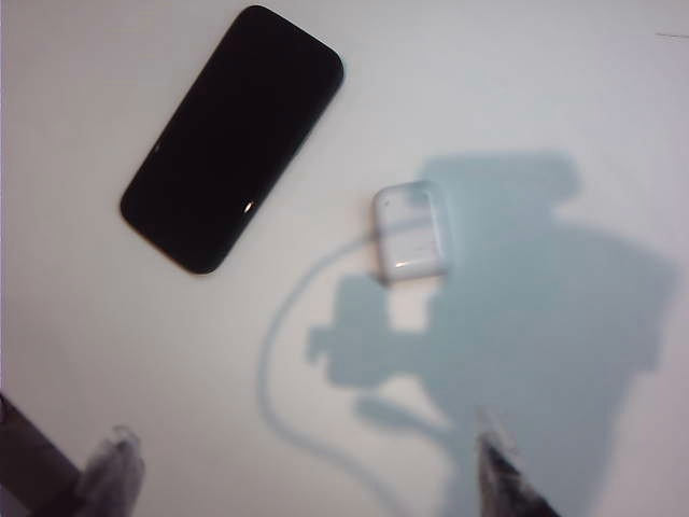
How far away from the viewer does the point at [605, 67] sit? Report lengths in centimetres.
27.9cm.

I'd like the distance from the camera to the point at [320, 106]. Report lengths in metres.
0.303m.

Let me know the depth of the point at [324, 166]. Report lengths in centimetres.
30.9cm.

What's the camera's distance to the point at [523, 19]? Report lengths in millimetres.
290mm.

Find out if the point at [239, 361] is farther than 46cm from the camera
No.

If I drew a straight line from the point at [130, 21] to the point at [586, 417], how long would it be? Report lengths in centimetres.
38.7cm.

